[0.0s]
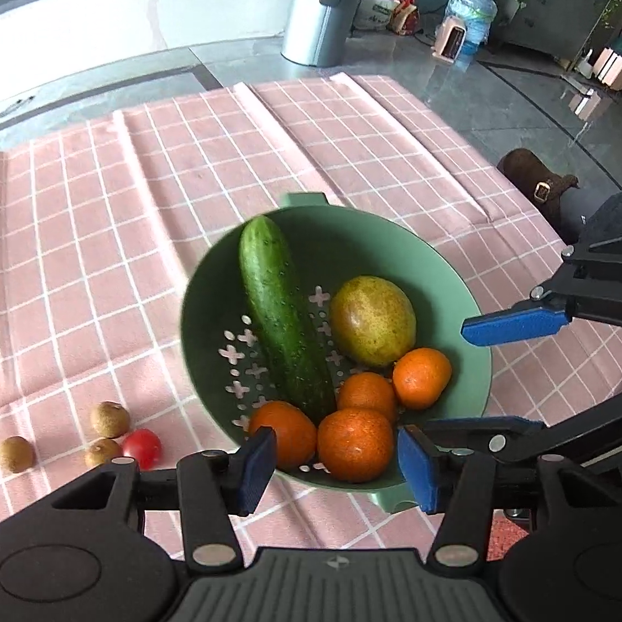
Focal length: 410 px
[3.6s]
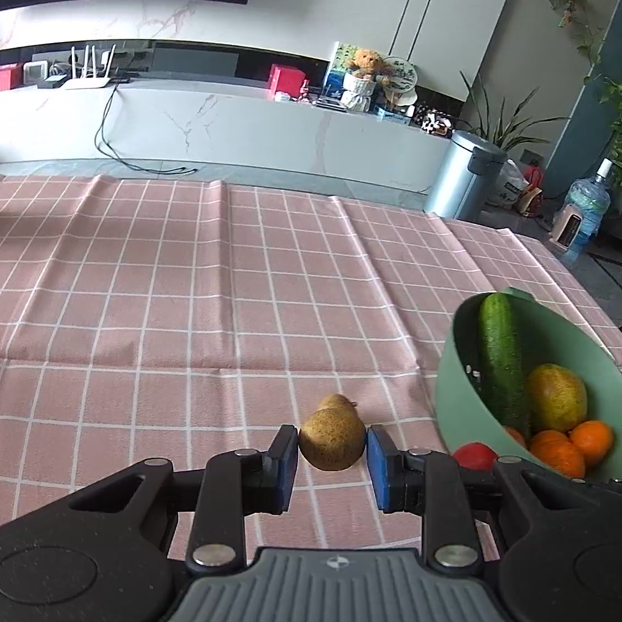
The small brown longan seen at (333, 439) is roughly 24 millimetres across.
